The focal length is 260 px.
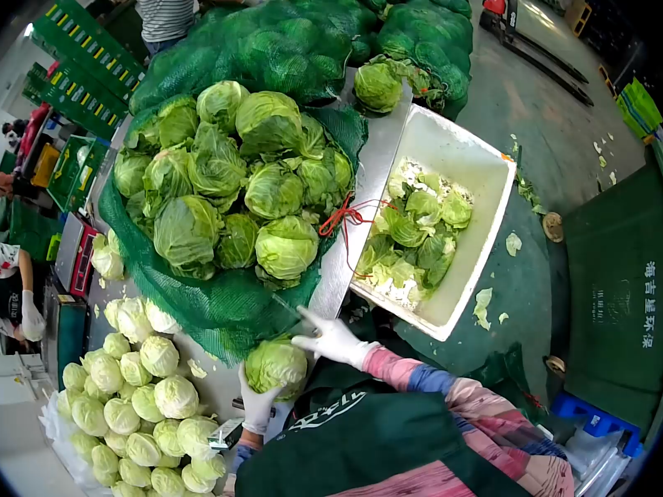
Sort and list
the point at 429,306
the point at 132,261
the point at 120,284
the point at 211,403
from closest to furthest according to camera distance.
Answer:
the point at 132,261 → the point at 211,403 → the point at 120,284 → the point at 429,306

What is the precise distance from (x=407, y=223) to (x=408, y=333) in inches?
24.38

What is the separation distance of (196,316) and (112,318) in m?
0.449

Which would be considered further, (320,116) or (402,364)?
(320,116)

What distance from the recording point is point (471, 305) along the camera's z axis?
4.139ft

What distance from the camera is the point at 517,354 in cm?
116.8

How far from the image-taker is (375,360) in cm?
40.0

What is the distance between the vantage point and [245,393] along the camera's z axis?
434 millimetres

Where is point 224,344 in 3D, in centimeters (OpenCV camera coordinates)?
(-23.3, 21.2, 49.7)

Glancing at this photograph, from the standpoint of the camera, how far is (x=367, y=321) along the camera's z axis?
129.3cm

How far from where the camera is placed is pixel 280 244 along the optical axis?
1.559ft

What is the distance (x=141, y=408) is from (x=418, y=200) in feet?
4.020

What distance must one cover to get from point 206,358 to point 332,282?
1.348ft

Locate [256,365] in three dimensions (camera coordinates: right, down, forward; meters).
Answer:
(-0.144, 0.228, 0.445)

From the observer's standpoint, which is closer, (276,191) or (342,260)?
(276,191)

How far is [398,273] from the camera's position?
0.976 metres

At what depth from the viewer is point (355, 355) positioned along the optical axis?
0.422m

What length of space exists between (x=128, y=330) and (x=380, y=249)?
925 mm

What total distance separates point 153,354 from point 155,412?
0.644 ft

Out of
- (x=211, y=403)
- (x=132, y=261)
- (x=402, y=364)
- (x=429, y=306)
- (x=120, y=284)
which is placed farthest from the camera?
(x=429, y=306)

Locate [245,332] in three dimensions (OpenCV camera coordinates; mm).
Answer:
(-183, 182, 506)

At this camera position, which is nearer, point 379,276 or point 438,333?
point 438,333

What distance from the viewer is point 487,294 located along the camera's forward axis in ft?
4.130
